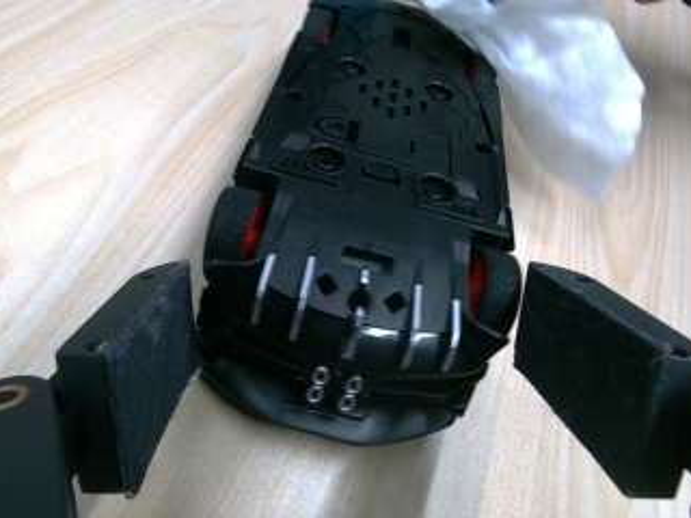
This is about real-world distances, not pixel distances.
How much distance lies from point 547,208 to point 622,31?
0.18 metres

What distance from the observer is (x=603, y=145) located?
15.6cm

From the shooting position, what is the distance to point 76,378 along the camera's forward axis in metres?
0.06

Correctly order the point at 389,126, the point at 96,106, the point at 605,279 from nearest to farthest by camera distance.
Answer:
1. the point at 389,126
2. the point at 96,106
3. the point at 605,279

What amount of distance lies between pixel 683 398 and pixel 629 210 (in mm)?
153

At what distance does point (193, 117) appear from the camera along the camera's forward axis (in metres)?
0.15

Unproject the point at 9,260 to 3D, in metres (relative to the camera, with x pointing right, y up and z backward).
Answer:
(-0.084, 0.000, -0.111)

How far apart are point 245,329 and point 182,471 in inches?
1.54

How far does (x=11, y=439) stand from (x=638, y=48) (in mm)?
341

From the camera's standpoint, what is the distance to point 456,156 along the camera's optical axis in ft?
0.35

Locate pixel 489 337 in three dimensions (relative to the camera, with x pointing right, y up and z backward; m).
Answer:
(0.025, -0.014, -0.085)

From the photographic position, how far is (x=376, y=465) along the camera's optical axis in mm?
112

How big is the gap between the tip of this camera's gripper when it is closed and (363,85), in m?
0.05

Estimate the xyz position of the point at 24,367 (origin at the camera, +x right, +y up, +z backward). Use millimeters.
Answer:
(-72, -24, -100)

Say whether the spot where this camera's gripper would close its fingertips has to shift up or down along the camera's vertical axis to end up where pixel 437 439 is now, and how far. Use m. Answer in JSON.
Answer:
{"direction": "down", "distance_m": 0.038}

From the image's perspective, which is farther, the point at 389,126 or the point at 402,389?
the point at 389,126

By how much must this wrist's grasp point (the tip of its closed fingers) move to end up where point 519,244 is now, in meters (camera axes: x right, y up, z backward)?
(0.057, 0.012, -0.052)

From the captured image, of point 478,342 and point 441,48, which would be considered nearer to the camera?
point 478,342

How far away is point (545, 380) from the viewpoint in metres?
0.09

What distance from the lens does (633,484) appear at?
0.226 feet

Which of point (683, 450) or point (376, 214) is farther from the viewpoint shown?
point (376, 214)

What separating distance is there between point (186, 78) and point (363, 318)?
126 millimetres

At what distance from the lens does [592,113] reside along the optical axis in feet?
0.51

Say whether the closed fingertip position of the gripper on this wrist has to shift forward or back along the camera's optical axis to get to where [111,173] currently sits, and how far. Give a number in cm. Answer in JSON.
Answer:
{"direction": "forward", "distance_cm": 1.9}

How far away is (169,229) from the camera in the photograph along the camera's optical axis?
0.423 ft

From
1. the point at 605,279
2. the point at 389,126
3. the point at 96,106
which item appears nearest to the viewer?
the point at 389,126

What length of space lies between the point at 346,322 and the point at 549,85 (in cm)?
11.8
